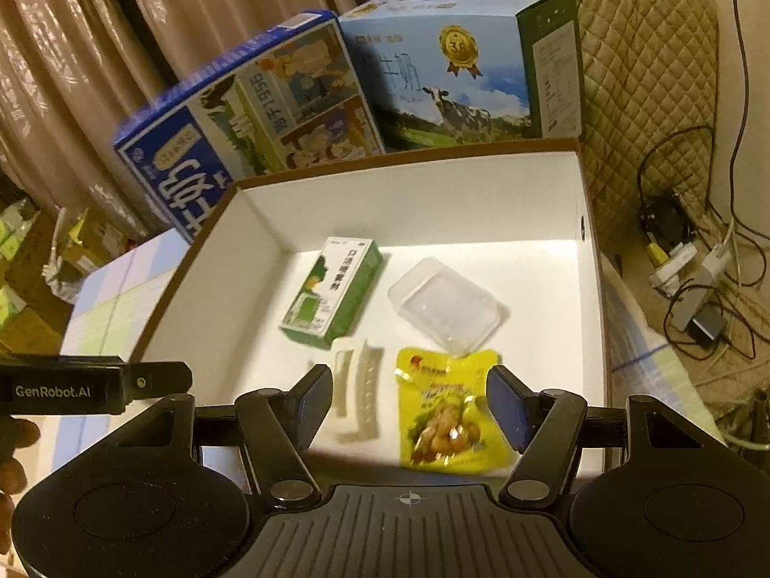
object width the green carton at <332, 294>: 62 mm
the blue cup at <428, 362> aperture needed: no blue cup visible
white plastic strip position in the image: <356, 398>
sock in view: no
